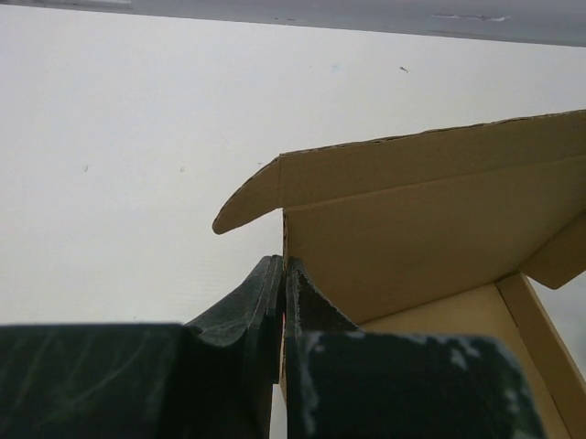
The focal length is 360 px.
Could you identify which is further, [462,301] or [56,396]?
[462,301]

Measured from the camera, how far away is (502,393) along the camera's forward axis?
3.2 cm

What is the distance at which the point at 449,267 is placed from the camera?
0.246m

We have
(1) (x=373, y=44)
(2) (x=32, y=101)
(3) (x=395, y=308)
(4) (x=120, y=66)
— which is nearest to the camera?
(3) (x=395, y=308)

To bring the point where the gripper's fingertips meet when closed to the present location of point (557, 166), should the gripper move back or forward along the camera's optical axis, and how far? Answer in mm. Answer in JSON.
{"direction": "forward", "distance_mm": 32}

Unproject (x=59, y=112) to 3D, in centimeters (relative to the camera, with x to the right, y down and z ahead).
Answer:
(-25.5, -11.9, 38.1)

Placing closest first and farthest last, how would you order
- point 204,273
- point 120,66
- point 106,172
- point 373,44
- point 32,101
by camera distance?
point 204,273 < point 106,172 < point 32,101 < point 120,66 < point 373,44

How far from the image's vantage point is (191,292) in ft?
0.971

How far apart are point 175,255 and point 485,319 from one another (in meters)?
0.264

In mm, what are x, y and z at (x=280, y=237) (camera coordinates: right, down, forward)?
(-15, 13, 325)

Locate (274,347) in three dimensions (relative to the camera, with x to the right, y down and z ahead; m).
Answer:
(-0.006, 0.034, 0.098)

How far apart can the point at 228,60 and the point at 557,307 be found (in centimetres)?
42.9

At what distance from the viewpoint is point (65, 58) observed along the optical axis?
0.420m

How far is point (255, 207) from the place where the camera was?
138 millimetres

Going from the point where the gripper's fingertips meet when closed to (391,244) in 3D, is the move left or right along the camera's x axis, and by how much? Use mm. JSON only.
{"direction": "right", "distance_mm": 56}

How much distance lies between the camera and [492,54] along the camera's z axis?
46.5cm

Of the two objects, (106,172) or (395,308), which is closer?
(395,308)

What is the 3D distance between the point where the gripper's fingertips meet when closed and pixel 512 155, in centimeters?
11.5

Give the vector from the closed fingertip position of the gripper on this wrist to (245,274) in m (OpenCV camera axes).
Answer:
(-0.039, 0.028, 0.156)

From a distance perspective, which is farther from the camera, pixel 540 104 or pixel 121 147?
pixel 540 104

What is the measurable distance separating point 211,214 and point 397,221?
0.200 meters

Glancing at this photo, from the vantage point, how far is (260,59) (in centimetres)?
43.7

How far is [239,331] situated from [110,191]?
315 millimetres

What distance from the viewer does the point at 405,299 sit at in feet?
0.890

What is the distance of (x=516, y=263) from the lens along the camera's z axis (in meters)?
0.275

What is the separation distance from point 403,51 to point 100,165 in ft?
1.263

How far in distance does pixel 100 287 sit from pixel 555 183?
0.328 m
